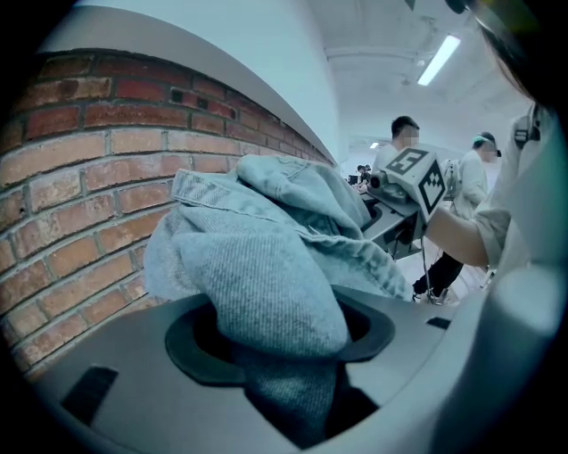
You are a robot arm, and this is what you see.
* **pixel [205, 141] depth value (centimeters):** 28.9
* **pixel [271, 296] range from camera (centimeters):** 5.9
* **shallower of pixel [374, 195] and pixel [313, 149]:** pixel [374, 195]
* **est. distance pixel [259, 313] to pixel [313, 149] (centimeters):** 141.5
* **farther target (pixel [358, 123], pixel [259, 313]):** pixel [358, 123]
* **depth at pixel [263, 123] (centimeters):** 48.0
